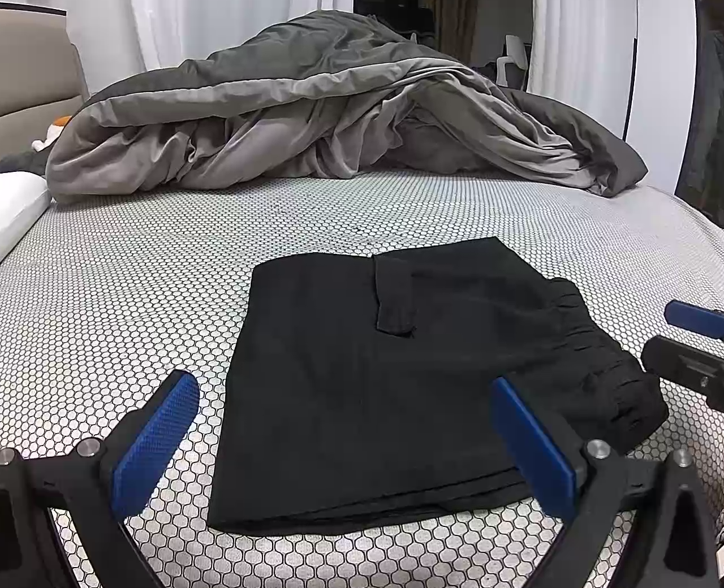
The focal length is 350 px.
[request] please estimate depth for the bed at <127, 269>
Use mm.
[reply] Approximately 382 mm.
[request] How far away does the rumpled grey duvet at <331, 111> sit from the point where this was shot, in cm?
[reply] About 61.8 cm.
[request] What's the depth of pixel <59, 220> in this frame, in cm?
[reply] Estimated at 50.0 cm.
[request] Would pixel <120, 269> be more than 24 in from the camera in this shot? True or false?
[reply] False
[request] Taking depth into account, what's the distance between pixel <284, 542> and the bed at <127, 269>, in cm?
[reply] approx 38.4 cm
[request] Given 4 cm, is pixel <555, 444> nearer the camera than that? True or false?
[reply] False
